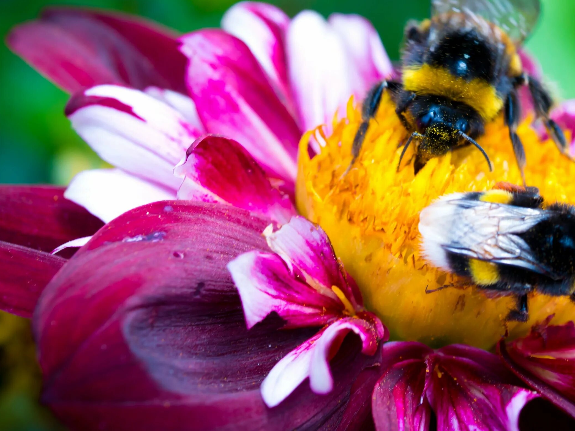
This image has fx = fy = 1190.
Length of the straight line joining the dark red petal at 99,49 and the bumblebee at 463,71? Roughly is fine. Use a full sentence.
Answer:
The straight-line distance between the dark red petal at 99,49 and the bumblebee at 463,71 is 3 centimeters.
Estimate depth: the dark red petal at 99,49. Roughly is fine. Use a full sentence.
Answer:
The distance from the camera to the dark red petal at 99,49 is 10 centimeters.
